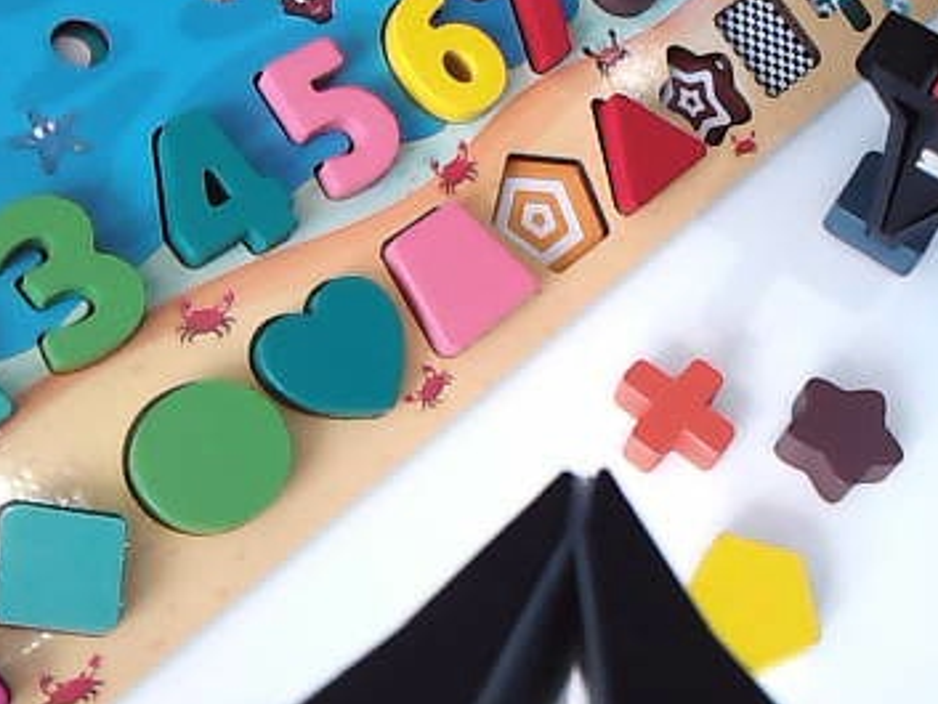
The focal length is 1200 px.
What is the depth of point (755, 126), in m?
0.41
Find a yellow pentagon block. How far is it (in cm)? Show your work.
Location: (755, 601)
Edges: (719, 534), (799, 654)
Apparent size = √((799 - 719)² + (654 - 534)²) = 144 px
True size ≈ 4.0 cm
Depth = focal length × true size / apparent size = 1200 × 4.0 / 144 = 33.3 cm
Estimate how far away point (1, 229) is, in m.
0.31
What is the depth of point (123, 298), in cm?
31.7
